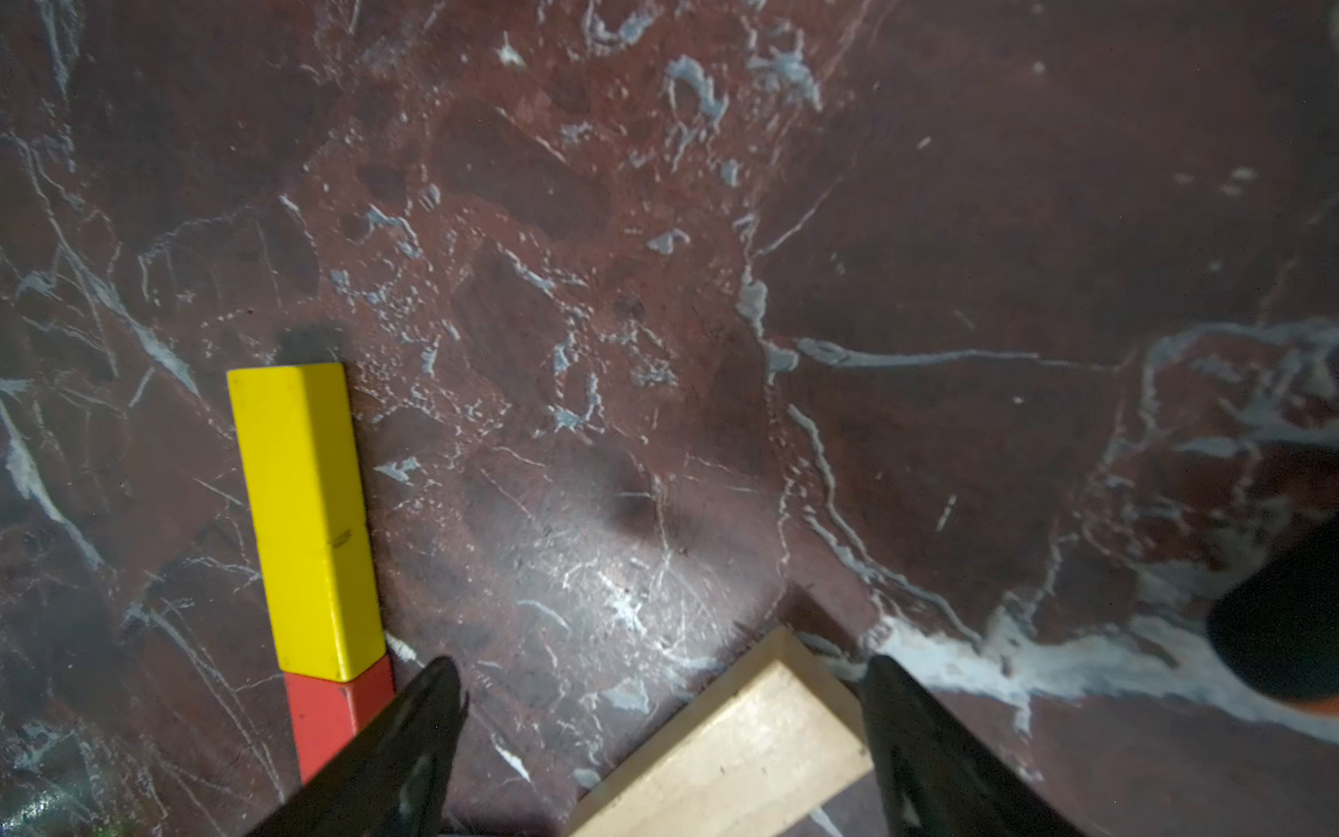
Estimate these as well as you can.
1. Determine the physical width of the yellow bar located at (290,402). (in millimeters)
32
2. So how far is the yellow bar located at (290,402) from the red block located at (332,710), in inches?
3.6
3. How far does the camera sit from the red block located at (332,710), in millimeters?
146
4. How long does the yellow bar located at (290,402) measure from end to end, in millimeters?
90
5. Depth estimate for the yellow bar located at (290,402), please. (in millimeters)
133
